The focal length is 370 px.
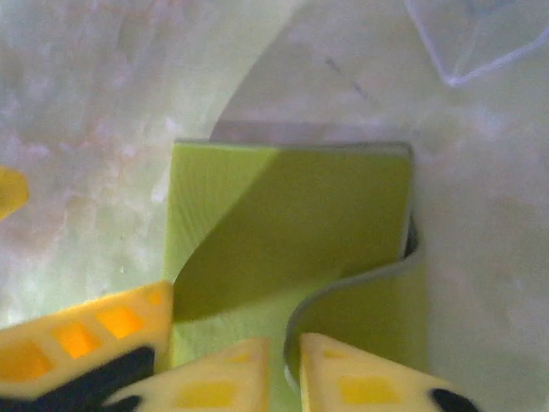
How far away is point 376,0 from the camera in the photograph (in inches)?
4.17

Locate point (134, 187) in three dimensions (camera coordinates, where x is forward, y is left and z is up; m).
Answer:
(0.148, 0.056, 0.008)

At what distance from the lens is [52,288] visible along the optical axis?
0.172 meters

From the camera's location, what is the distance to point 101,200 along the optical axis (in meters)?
0.157

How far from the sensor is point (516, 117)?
0.293ft

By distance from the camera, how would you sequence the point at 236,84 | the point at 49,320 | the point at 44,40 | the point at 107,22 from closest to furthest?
the point at 49,320 < the point at 236,84 < the point at 107,22 < the point at 44,40

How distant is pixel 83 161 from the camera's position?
16.3cm

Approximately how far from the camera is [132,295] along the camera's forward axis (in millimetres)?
102

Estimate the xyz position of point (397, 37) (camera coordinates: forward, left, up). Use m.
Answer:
(0.103, -0.034, 0.047)

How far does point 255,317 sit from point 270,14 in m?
0.097

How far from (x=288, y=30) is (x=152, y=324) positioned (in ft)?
0.317

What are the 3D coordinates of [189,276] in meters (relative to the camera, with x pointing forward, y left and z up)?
(0.115, 0.026, -0.022)

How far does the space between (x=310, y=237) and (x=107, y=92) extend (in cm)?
11.5

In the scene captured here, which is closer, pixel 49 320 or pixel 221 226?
pixel 49 320

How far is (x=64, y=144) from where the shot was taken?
0.169 meters

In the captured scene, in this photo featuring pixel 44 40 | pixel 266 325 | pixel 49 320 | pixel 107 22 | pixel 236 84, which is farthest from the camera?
pixel 44 40

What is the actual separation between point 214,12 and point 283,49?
0.034m

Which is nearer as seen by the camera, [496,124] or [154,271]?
[496,124]

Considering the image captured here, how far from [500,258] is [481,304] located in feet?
0.042

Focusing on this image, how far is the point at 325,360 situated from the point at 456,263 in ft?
0.147

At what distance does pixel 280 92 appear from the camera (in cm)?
11.9

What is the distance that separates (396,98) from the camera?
0.337ft
